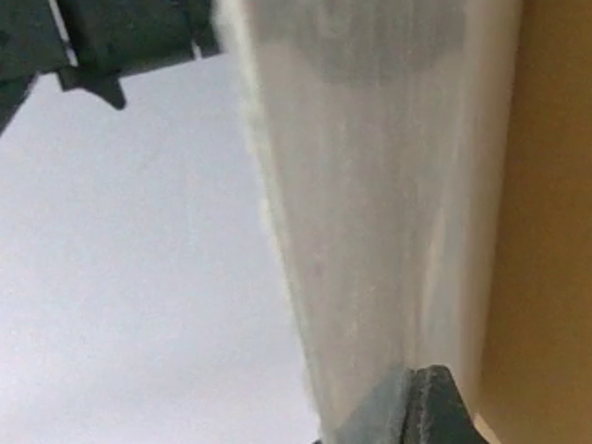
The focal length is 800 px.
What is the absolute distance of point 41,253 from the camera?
0.671 meters

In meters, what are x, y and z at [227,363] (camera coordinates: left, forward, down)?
(0.061, 0.769, 0.134)

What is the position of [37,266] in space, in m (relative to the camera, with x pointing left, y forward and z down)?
(0.198, 0.675, 0.037)

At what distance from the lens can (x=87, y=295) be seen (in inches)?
27.54

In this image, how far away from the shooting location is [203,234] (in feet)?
2.283

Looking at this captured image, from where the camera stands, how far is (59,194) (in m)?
0.651

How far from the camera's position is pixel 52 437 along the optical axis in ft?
2.487

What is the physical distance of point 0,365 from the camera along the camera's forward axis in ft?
2.330

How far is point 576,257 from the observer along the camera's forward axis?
36.9 centimetres

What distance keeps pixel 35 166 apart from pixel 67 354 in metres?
0.175

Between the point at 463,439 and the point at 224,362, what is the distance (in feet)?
2.250

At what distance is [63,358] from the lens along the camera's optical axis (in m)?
0.722

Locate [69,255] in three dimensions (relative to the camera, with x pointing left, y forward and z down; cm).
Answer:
(17.5, 67.6, 2.8)

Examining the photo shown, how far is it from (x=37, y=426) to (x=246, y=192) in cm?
28.4

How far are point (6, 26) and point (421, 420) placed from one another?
1.113 ft

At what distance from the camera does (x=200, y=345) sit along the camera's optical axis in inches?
29.58

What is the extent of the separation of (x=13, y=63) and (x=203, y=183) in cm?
28.6
